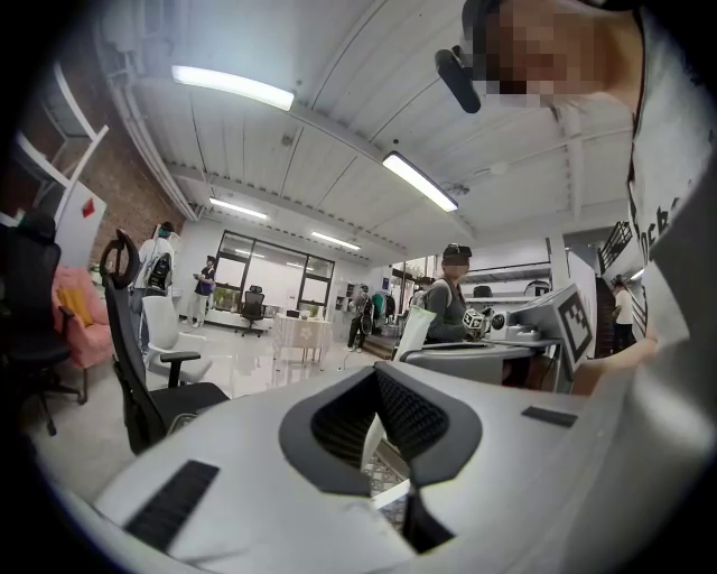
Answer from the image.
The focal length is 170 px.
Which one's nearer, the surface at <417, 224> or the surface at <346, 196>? surface at <346, 196>
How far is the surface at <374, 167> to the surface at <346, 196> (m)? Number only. 0.8
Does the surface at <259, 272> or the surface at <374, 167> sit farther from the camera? surface at <259, 272>
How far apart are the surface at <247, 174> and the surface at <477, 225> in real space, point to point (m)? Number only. 4.0
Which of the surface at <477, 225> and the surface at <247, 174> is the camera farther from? surface at <477, 225>
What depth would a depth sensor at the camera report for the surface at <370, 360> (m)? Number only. 3.2
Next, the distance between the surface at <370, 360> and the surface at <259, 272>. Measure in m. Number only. 3.5
